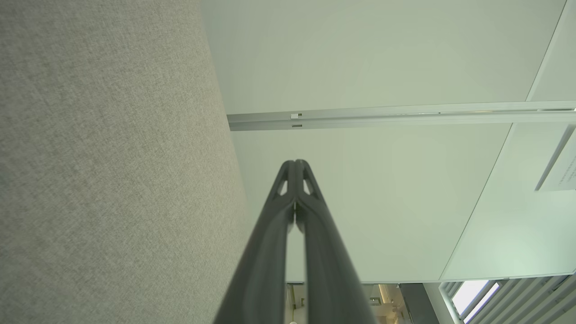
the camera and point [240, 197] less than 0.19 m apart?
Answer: nope
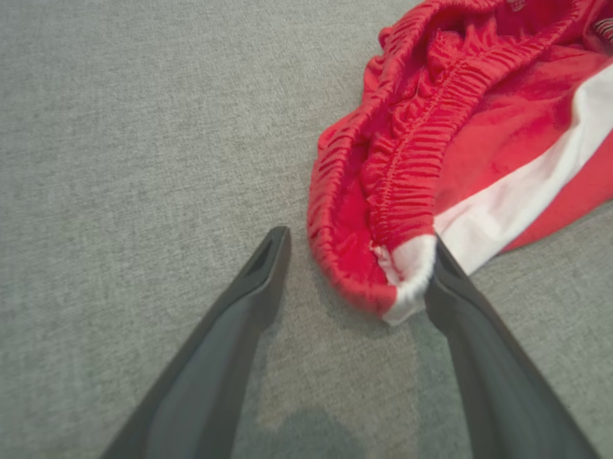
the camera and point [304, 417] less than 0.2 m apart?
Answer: yep
